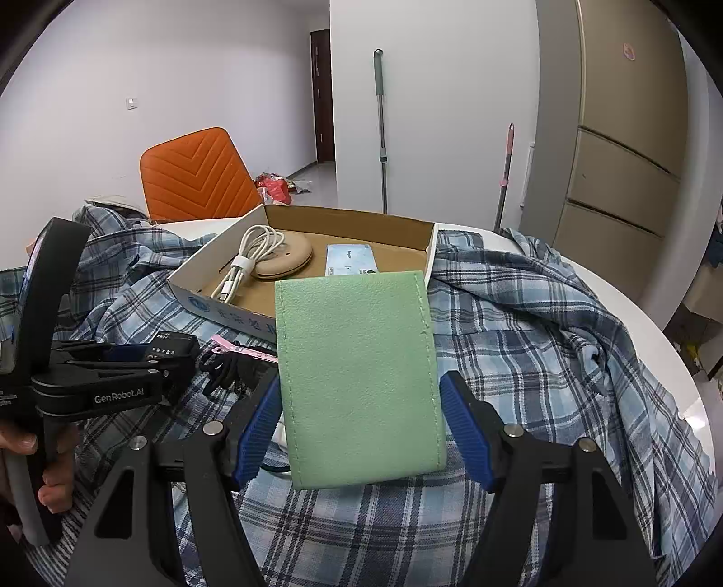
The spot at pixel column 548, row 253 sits 12.5 inches from the camera.
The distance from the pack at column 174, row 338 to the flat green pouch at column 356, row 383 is 7.3 inches.
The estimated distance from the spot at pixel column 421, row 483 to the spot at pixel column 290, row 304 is 5.1 inches.
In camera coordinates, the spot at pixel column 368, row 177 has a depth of 50.4 inches.
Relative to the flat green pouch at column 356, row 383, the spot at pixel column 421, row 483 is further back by 1.0 inches.
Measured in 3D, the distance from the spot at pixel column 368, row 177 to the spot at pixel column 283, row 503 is 54.0 inches.
